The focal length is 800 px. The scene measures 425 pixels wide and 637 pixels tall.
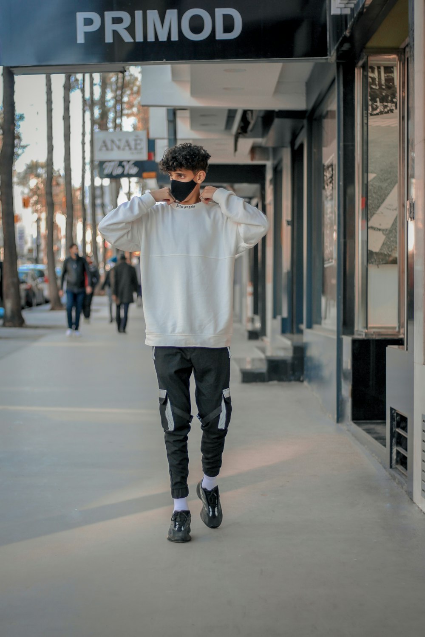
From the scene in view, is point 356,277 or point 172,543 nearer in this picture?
point 172,543

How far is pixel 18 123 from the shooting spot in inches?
851

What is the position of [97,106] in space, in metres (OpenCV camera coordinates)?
(-6.44, -11.87, 44.62)

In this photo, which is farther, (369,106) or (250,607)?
(369,106)

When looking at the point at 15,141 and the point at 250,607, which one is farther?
the point at 15,141

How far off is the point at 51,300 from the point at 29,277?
14.7ft

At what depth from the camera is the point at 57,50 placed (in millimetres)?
6078

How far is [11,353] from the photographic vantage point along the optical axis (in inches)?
550

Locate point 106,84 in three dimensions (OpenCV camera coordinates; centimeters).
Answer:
(-576, -1271, 4325)

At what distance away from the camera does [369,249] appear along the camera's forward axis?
711 cm

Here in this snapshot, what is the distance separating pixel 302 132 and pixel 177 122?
4.05 m

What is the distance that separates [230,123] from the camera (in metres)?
13.3

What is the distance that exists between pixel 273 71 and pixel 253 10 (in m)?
2.78

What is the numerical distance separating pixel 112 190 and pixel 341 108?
140 ft

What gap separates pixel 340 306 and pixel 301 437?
1.29 m

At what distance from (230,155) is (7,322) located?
26.7 ft

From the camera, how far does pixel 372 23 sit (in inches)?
244

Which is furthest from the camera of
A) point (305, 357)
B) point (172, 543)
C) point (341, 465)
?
point (305, 357)

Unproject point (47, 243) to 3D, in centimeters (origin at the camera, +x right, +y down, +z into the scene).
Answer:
(-663, -301, 3195)

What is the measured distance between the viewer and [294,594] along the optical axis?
3262 mm

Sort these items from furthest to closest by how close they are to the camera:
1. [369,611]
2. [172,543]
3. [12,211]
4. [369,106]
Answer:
1. [12,211]
2. [369,106]
3. [172,543]
4. [369,611]

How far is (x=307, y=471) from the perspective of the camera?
215 inches

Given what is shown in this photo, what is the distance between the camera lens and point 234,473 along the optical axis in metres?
5.40
